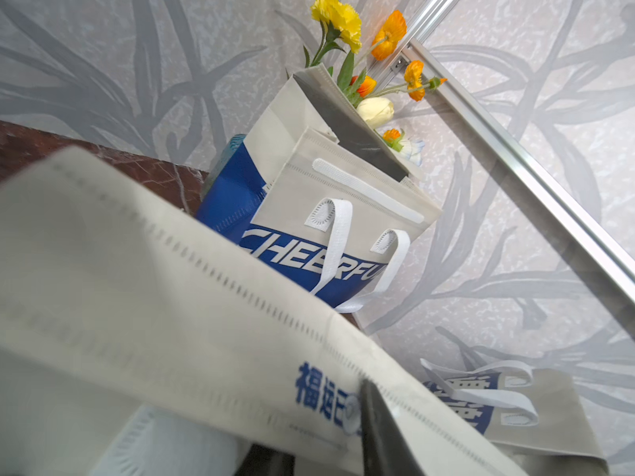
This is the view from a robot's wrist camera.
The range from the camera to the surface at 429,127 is 0.519 metres.
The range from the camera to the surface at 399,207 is 0.263 metres.
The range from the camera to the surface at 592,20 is 0.379 metres.
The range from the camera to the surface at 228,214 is 0.282 metres.
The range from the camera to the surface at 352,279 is 0.308 metres.
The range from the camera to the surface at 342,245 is 0.238 metres.
